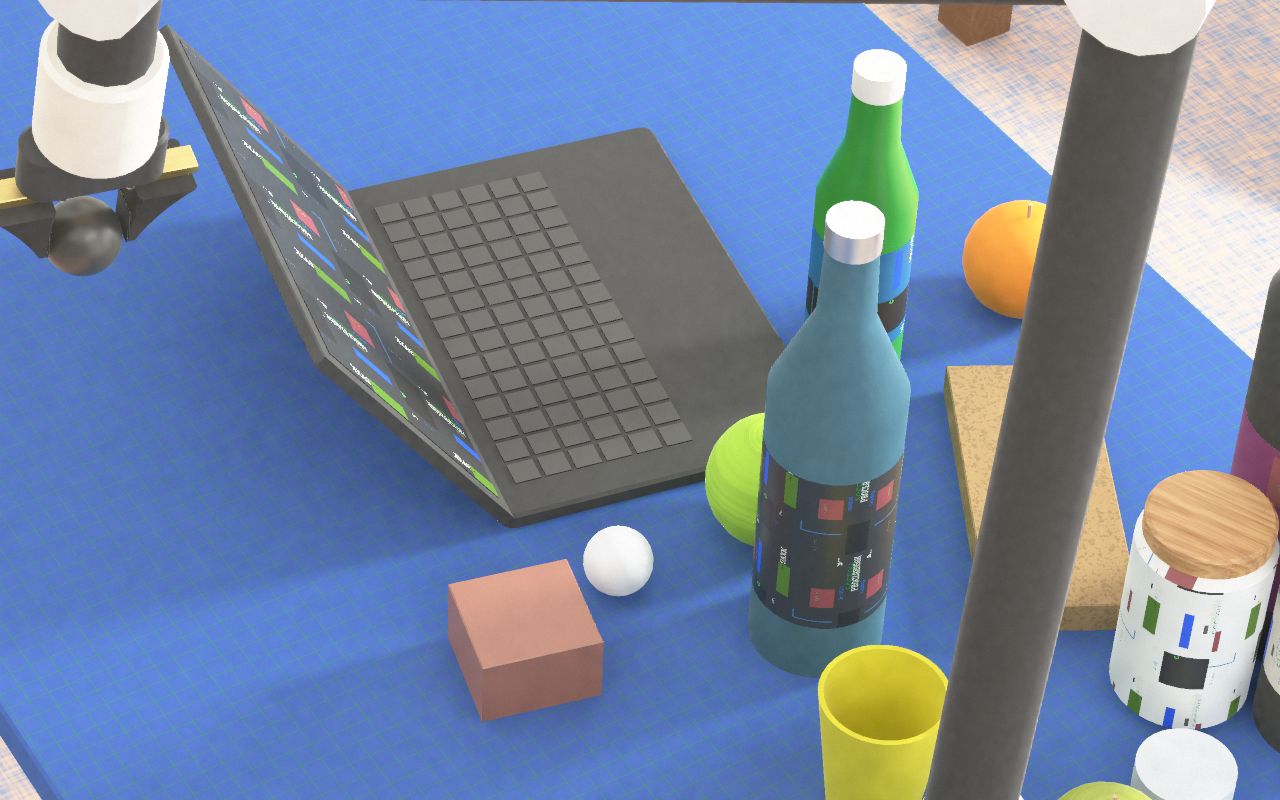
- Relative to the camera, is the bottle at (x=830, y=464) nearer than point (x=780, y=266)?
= Yes.
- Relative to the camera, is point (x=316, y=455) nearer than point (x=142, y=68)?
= No.
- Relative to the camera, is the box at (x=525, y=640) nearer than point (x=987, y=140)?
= Yes.
